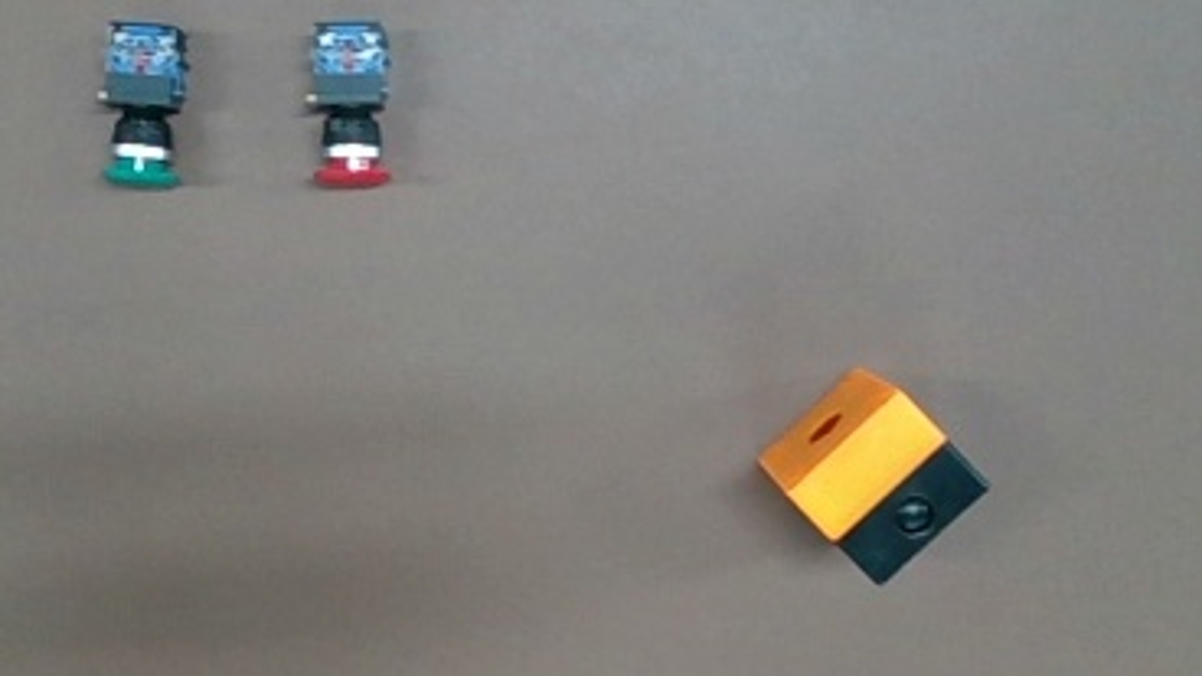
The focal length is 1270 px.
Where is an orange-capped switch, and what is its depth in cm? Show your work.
Position in the image: (867, 462)
Edges: (814, 409), (933, 535)
Apparent size = sqrt((933 - 814)^2 + (535 - 409)^2) = 173 px
Actual size ≈ 8.6 cm
Distance = focal length * actual size / apparent size = 1270 * 8.6 / 173 = 63.1 cm
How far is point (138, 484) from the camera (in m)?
0.678
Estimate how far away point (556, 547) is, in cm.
67.8
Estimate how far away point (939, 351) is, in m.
0.659
